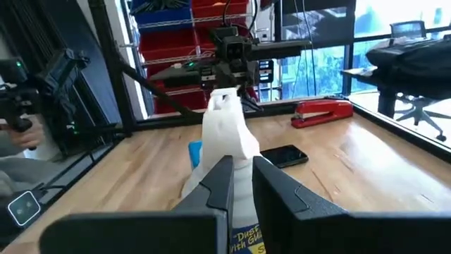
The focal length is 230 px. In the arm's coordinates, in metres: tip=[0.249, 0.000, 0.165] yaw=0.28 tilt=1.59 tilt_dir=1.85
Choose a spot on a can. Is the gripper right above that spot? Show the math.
Can: at (225, 130)
Going straight down, the gripper lands at: (253, 214)
Gap right in the image ~ -0.010 m
Gap up in the image ~ 0.012 m
Image right, in the arm's axes = (cos(yaw), sin(yaw)) = (cos(0.28), sin(0.28)) = (0.961, 0.276)
Image up, in the arm's axes = (-sin(yaw), cos(yaw)) = (-0.276, 0.961)
Move = gap right * image right + gap up * image up = -0.010 * (0.961, 0.276) + 0.012 * (-0.276, 0.961) = (-0.013, 0.009) m
New position = tip + move = (0.249, 0.000) + (-0.013, 0.009) = (0.236, 0.009) m
Distance to move = sqrt((-0.013)**2 + 0.009**2) = 0.016 m
Lined up (within 0.02 m)? 0.016 < 0.02, so yes
